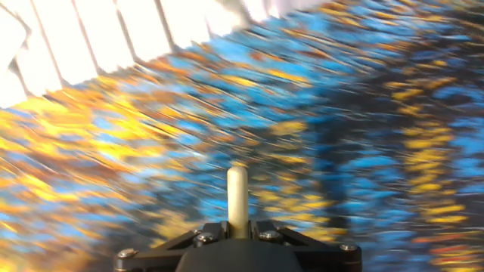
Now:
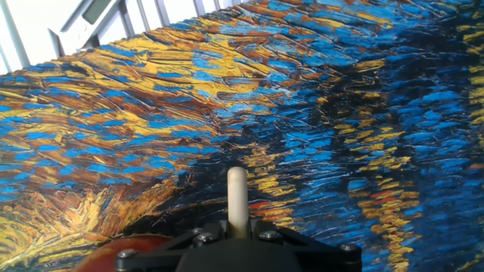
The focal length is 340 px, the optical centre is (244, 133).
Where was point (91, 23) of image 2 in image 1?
out of view
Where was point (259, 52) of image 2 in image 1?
[160, 111]
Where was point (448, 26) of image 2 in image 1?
[372, 84]
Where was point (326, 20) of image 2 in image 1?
[232, 76]
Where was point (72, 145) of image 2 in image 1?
out of view
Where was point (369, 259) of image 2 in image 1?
out of view
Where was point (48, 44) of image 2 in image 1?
out of view
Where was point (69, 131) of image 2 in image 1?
out of view
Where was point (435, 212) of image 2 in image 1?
out of view
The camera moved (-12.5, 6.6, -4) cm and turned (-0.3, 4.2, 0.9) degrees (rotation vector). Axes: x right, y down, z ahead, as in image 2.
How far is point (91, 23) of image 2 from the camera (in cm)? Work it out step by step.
In image 1: out of view, so can't triangulate
Estimated depth ≈ 35.4 cm
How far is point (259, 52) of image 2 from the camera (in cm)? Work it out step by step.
In image 1: (160, 111)
Lens distortion: small
With the camera's turn undone = (160, 111) rotated by (0.3, -4.2, -0.9) degrees = (133, 110)
Shift in x = 133 - 259 = -126 px
Pixels from centre = 133 - 244 = -111 px
Depth = (focal length × move right - pixels from centre × move ahead) / shift = (340 × (-12.5) - (-111) × (-4)) / (-126) = (-4250 - 444) / (-126) = -4694 / (-126) = 37.3 cm
